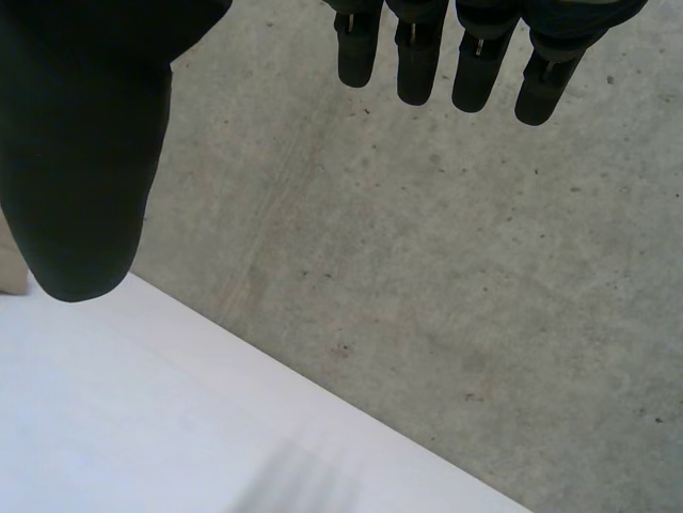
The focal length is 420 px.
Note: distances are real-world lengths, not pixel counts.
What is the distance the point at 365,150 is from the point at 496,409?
440 mm

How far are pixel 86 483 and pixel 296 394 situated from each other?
32.4 cm

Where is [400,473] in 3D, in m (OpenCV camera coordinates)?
(0.083, 0.290, 0.550)

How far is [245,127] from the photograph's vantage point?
698 millimetres

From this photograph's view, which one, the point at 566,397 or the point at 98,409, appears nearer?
the point at 98,409

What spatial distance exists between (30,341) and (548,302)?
25.81 inches

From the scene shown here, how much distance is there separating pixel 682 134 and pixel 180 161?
2.467 ft

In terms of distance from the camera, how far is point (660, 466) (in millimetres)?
579

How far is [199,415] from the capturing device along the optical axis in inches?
18.54

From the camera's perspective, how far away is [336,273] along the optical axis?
0.673 meters

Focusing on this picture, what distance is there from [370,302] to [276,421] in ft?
0.749

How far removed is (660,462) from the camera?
57.8 cm

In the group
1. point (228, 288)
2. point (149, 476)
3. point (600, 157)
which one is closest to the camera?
point (149, 476)

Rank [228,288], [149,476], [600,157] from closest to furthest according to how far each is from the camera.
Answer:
[149,476], [600,157], [228,288]

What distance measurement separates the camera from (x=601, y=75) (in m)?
0.573

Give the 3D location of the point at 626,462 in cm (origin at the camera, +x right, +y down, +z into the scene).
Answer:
(40.8, 29.5, 58.8)

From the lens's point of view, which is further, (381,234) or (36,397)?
(381,234)

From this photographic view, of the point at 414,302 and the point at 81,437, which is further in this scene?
the point at 414,302

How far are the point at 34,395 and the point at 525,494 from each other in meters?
0.650

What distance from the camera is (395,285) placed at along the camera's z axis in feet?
2.141

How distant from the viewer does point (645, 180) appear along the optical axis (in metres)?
0.567

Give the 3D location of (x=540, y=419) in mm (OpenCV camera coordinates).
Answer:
(297, 244, 612)

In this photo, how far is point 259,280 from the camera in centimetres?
70.5
